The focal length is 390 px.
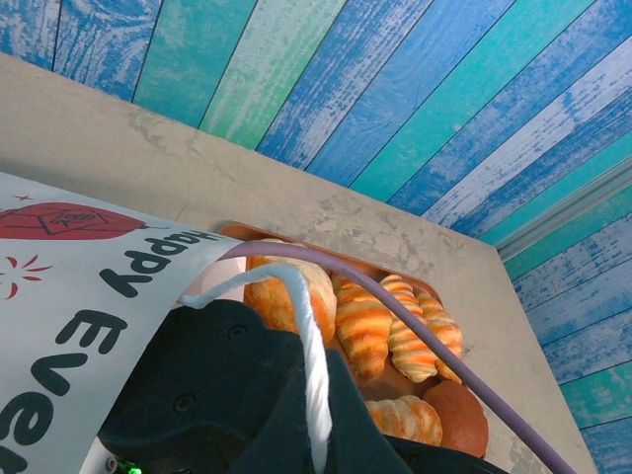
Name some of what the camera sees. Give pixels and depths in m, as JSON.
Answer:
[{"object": "orange-brown roll", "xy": [456, 417], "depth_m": 0.448}]

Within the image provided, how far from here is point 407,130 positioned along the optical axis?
63.5cm

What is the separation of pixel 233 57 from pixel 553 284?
772mm

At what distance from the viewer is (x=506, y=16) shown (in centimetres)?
50.6

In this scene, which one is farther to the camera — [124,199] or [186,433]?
[124,199]

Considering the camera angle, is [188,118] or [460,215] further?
[460,215]

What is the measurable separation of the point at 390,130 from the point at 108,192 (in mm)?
427

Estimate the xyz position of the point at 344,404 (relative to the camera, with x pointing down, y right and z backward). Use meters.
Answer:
(0.029, 0.005, -0.067)

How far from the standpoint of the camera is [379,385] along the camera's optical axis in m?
0.470

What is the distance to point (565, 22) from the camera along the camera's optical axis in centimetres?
52.2

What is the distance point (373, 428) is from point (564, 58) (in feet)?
2.244

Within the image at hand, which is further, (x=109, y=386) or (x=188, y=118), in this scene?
(x=188, y=118)

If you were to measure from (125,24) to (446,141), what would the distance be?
0.506 m

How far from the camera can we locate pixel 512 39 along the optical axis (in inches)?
20.96

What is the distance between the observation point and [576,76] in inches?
23.23

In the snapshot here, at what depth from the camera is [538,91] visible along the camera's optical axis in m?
0.604

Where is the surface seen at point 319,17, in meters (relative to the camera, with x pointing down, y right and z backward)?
(-0.277, 0.002, -0.481)

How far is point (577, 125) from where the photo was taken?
0.667m
